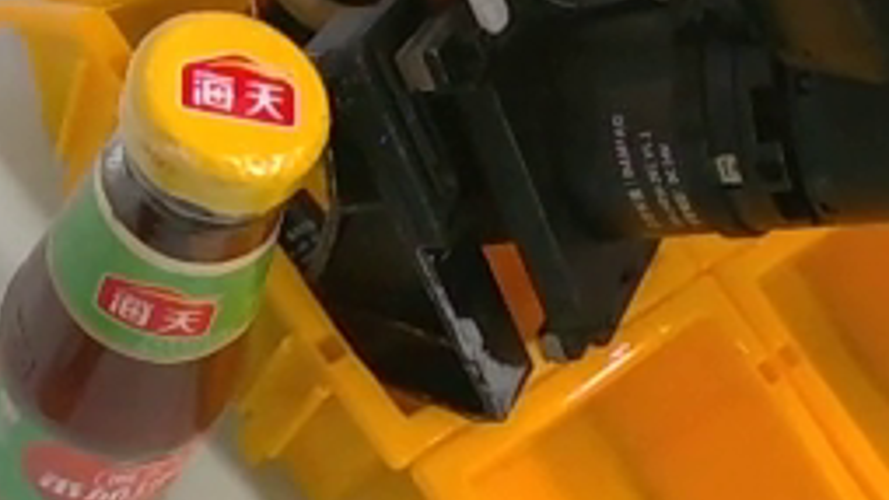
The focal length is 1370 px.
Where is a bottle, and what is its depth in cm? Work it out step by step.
Position in the image: (131, 305)
Edge pixels: (43, 242), (250, 318)
Size in the image = sqrt((250 - 43)**2 + (318 - 242)**2) = 221 px
True size ~ 4.2 cm
Distance = focal length * true size / size in the image = 1370 * 4.2 / 221 = 26.0 cm
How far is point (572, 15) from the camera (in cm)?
29.2
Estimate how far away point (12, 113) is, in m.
0.409
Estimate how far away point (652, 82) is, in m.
0.287
